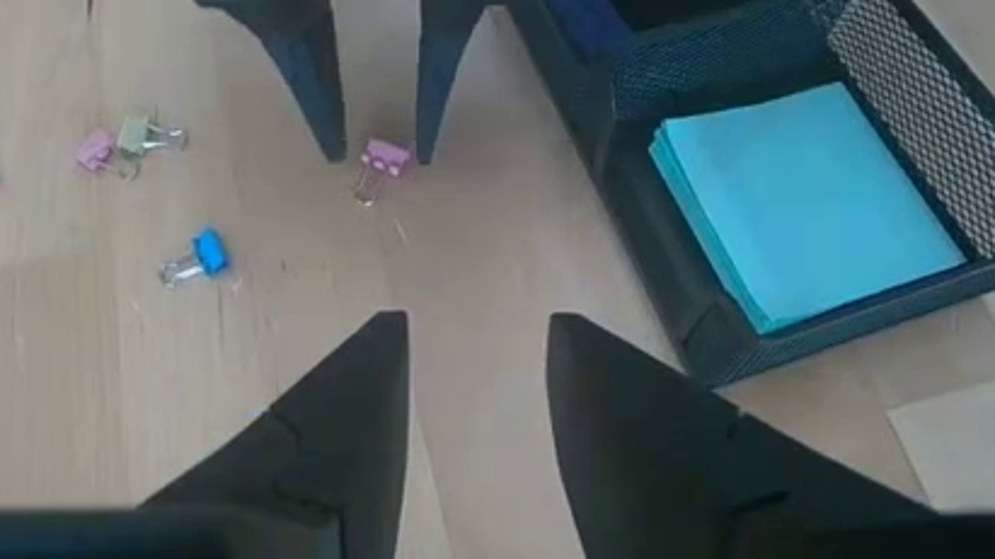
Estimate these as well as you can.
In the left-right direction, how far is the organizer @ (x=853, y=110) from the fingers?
right: 14.3 cm
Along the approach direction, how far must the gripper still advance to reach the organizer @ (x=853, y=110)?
approximately 17.7 cm
